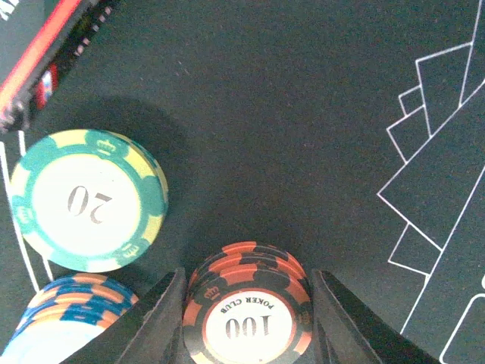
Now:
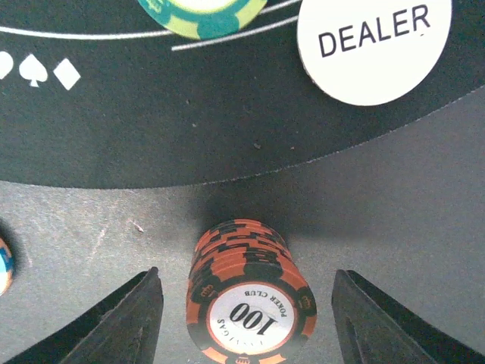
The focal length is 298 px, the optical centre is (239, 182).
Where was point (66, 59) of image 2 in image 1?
out of view
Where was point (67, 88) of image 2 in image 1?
out of view
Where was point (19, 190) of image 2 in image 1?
out of view
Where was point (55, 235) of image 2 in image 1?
out of view
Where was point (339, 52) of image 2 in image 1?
out of view
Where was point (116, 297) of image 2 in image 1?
on the gripper
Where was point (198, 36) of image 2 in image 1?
out of view
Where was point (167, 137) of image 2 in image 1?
out of view
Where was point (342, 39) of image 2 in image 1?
out of view
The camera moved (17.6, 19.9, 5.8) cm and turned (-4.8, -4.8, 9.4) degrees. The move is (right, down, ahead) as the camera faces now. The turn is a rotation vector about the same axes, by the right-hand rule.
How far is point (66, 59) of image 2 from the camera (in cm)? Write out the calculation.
Same point in image 1: out of view, so can't triangulate
Estimated depth: about 9.4 cm
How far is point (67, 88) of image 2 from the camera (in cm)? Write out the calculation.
Same point in image 1: out of view, so can't triangulate
Estimated depth: about 9.7 cm
